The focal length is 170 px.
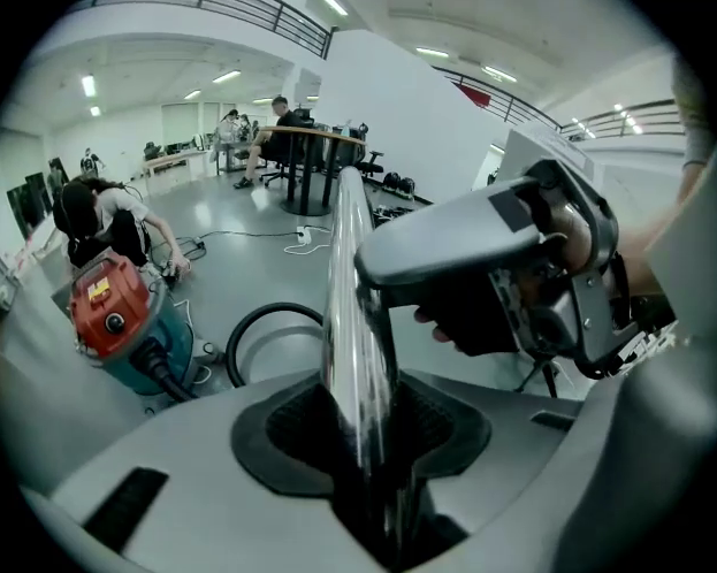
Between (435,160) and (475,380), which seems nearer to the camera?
(475,380)

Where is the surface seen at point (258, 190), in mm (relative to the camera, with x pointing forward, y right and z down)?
(1896, -1302, -1254)

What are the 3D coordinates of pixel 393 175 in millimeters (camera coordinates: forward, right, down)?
(3152, 712, -2273)

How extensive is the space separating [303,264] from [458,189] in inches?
148.06

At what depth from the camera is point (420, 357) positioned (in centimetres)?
77.9

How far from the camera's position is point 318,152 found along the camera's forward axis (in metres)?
3.138

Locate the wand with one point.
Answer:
[349,293]

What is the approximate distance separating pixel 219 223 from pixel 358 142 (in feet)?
4.417

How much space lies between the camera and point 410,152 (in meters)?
2.960

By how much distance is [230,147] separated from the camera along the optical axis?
7.449 ft

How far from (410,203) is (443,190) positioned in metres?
0.901

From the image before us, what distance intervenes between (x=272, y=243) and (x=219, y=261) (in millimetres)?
378

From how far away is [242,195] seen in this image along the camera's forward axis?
5.572 feet

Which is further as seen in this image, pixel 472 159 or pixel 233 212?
pixel 472 159

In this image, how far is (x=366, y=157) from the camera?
10.450 ft

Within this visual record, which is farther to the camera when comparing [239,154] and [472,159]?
[472,159]

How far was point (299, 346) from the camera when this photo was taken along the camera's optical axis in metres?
0.674

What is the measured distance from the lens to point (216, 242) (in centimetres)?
100.2
